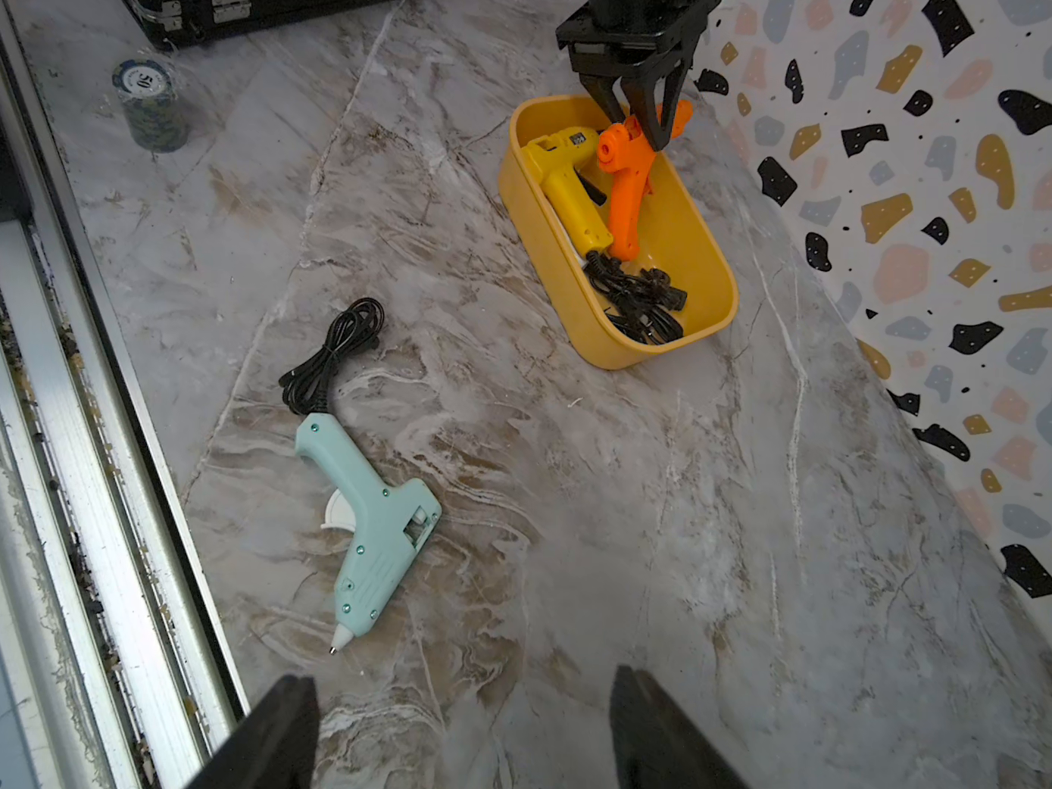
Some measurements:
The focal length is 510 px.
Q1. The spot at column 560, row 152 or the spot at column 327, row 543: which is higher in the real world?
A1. the spot at column 560, row 152

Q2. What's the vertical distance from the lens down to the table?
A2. roughly 14.4 inches

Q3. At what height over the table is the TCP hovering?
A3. roughly 10.4 inches

